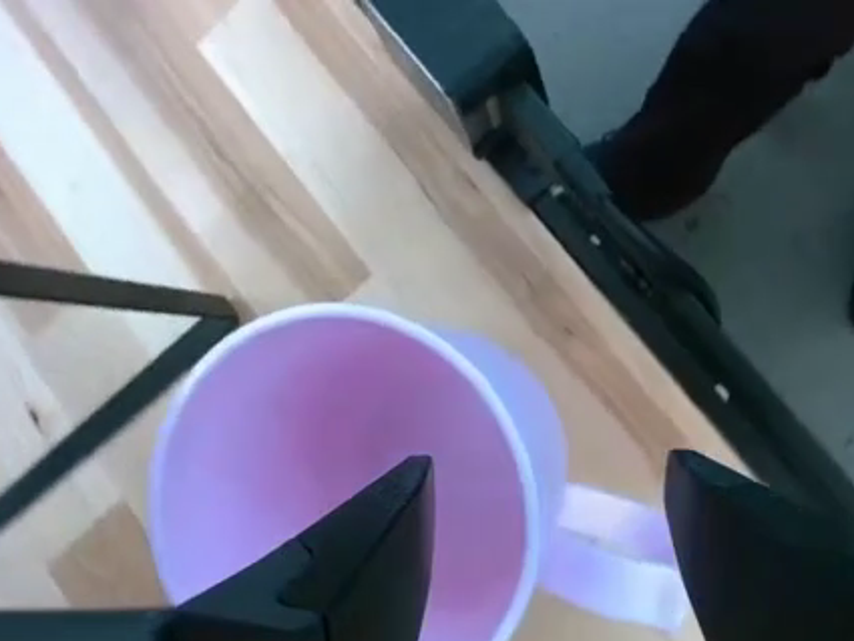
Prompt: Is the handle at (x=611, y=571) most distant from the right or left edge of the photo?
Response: left

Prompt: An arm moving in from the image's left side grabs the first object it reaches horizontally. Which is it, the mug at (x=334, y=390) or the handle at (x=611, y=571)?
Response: the mug

